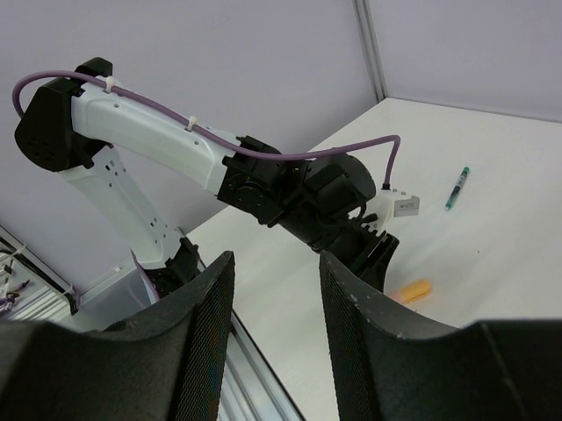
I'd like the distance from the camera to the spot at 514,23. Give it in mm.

Approx. 655 millimetres.

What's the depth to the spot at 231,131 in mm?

Approx. 882 millimetres.

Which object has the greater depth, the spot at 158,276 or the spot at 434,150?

The spot at 434,150.

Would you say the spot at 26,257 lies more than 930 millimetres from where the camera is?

No.

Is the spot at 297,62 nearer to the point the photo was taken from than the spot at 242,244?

No.

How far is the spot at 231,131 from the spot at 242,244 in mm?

Approx. 313 millimetres.

